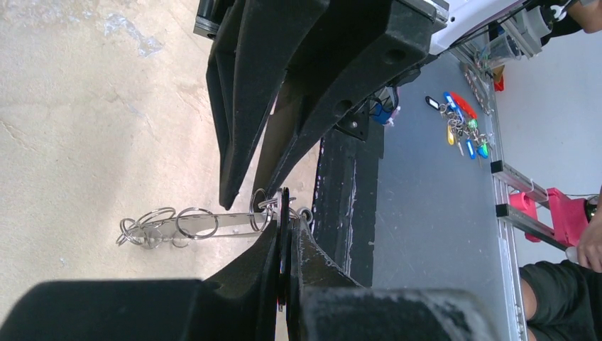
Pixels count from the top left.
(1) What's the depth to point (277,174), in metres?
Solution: 0.152 metres.
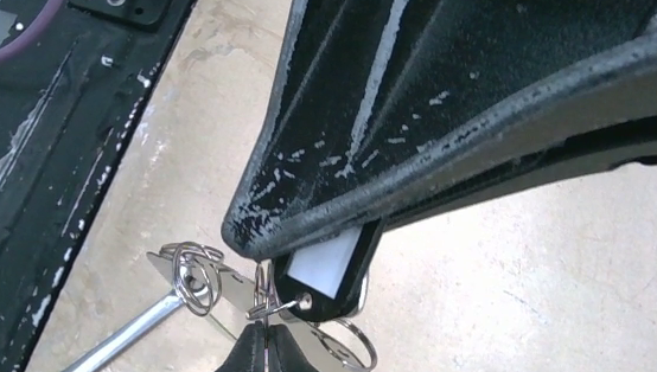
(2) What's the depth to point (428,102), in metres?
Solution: 0.094 metres.
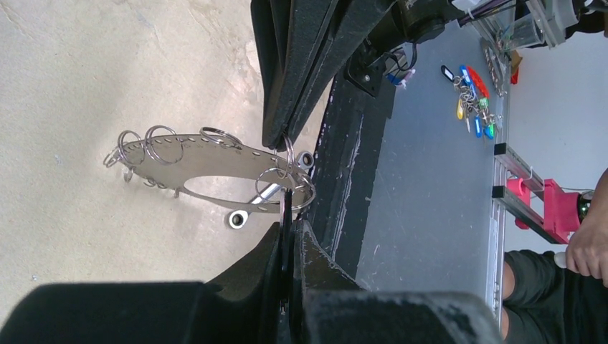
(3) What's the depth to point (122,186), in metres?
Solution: 0.269 metres.
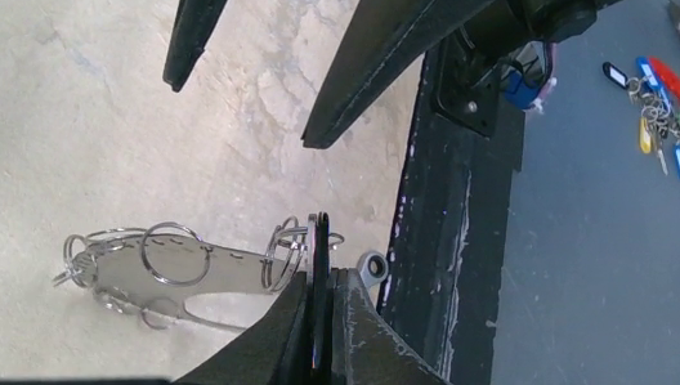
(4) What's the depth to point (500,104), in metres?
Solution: 0.516 metres.
